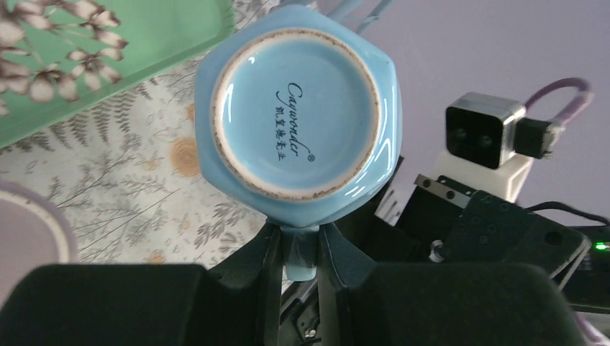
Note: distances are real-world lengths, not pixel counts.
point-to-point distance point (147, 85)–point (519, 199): 66 centimeters
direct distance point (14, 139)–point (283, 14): 26 centimeters
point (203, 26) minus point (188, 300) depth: 35 centimeters
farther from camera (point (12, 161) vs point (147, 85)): point (147, 85)
